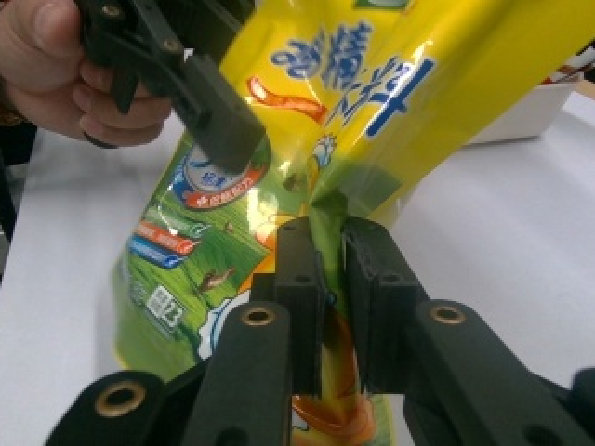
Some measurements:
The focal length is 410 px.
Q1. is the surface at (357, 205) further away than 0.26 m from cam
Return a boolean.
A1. false

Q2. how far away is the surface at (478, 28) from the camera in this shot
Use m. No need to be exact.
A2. 0.08 m

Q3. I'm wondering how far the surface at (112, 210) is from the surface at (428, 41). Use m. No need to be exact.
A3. 0.22 m

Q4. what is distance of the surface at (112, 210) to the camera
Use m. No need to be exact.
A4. 0.24 m

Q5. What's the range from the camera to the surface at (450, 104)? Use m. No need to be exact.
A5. 0.09 m

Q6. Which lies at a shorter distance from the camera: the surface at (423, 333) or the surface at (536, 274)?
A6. the surface at (423, 333)

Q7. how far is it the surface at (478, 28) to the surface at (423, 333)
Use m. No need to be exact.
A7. 0.06 m

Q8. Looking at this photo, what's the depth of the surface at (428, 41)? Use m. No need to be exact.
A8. 0.08 m

